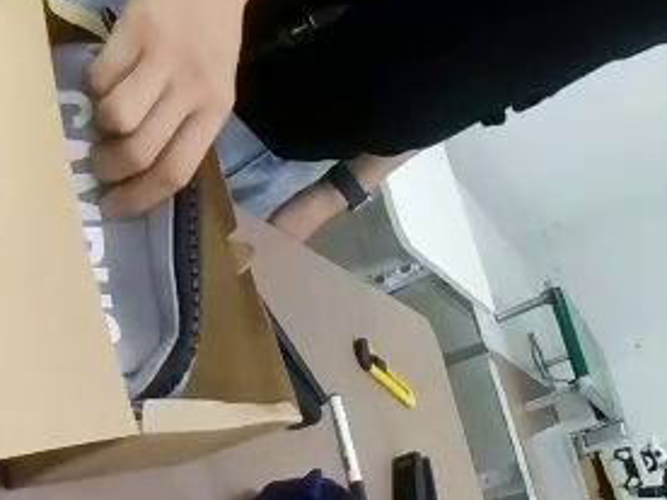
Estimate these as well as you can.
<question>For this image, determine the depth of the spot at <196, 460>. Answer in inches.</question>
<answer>The camera is separated from the spot at <196, 460> by 21.9 in.</answer>
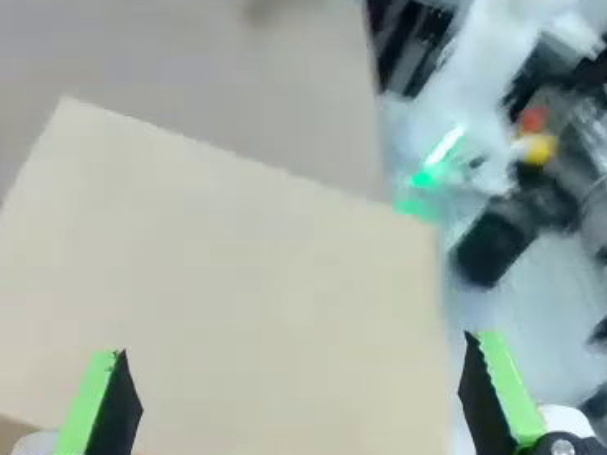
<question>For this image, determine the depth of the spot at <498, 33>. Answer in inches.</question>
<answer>The camera is separated from the spot at <498, 33> by 31.5 in.</answer>
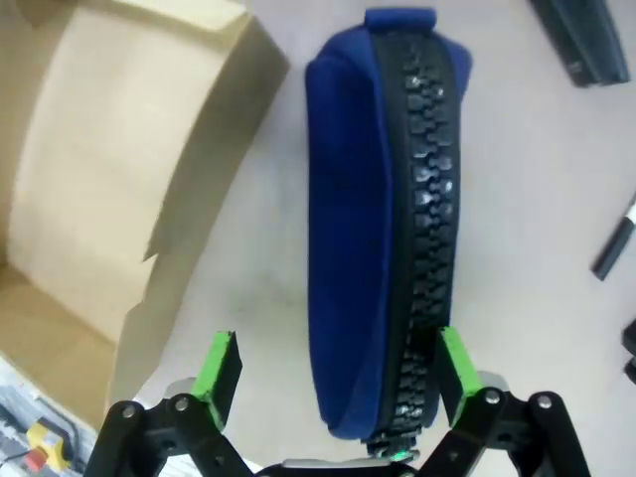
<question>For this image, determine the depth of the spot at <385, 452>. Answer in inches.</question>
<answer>The camera is separated from the spot at <385, 452> by 6.3 in.</answer>
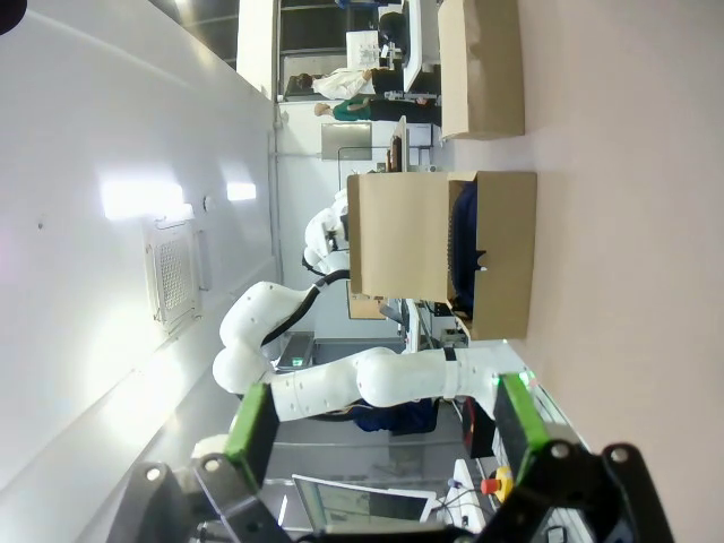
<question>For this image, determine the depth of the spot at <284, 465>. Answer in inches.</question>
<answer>The camera is separated from the spot at <284, 465> by 156.2 in.</answer>
